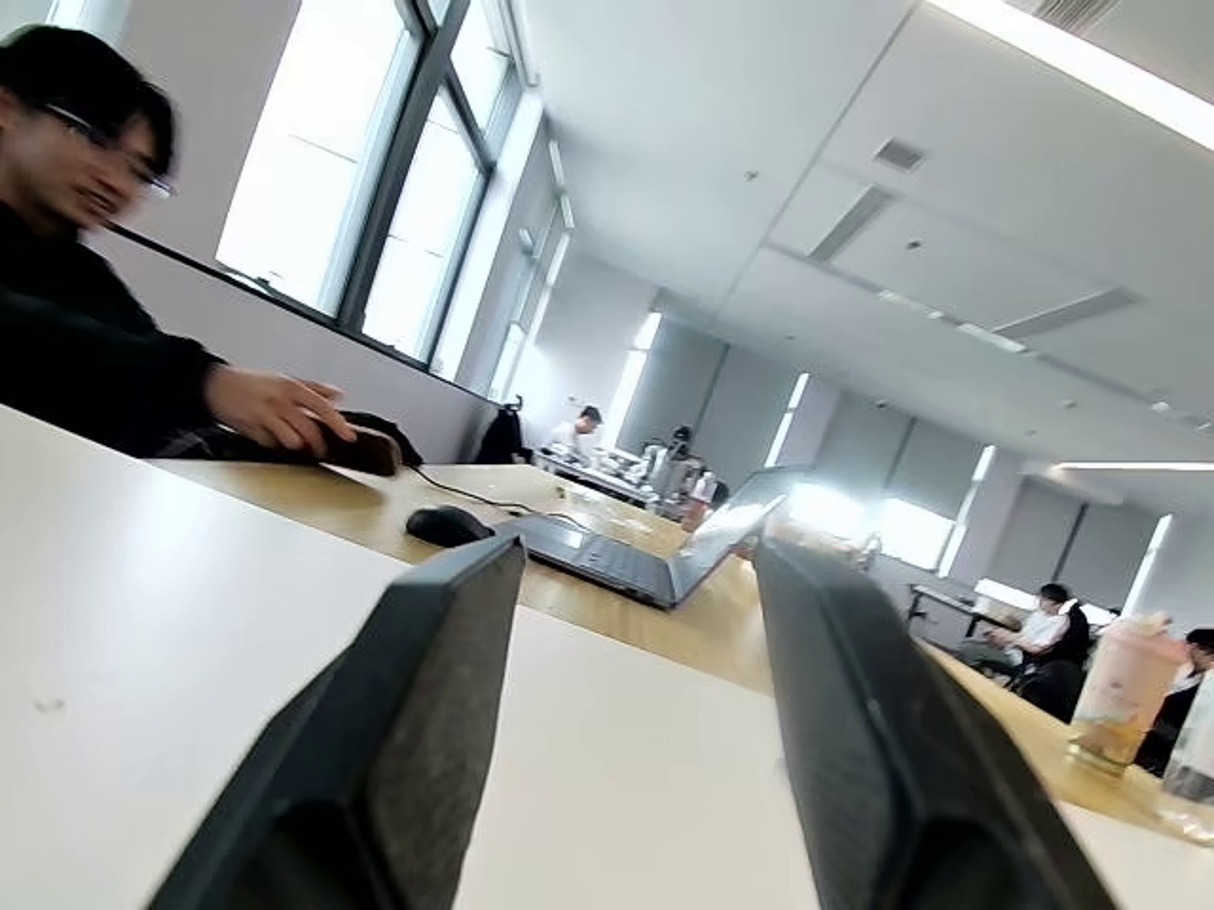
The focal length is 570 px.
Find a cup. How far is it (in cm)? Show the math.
Position in the image: (1135, 664)
Edges: (1089, 758), (1156, 620)
Size in the image = sqrt((1156 - 1089)^2 + (758 - 620)^2) = 153 px
True size ≈ 17.3 cm
Distance = focal length * true size / size in the image = 570 * 17.3 / 153 = 64.5 cm
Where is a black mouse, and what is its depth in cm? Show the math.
Position in the image: (444, 526)
Edges: (406, 527), (488, 527)
Size in the image = 488 - 406 = 82 px
True size ≈ 6.8 cm
Distance = focal length * true size / size in the image = 570 * 6.8 / 82 = 47.3 cm
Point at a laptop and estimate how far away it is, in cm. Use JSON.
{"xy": [592, 564], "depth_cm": 59.6}
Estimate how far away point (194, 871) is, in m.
0.045
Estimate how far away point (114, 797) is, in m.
0.140
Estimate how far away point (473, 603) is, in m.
0.077
